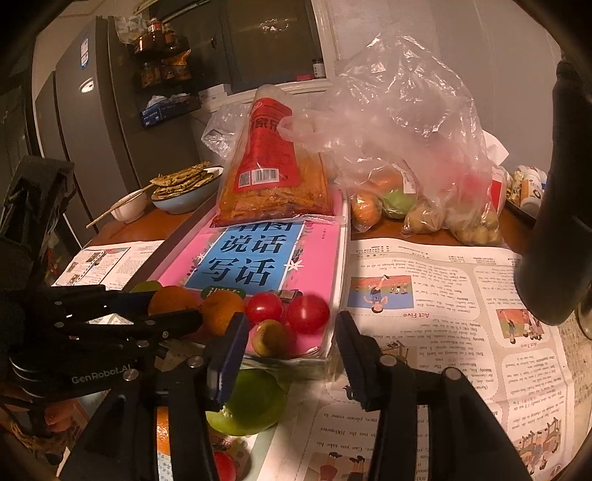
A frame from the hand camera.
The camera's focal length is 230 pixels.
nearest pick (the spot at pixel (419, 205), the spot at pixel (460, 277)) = spot at pixel (460, 277)
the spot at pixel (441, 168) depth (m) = 0.197
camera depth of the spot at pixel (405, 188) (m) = 0.258
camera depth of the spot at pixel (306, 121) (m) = 0.277
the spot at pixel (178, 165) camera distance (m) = 1.089
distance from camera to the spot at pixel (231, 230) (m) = 0.321
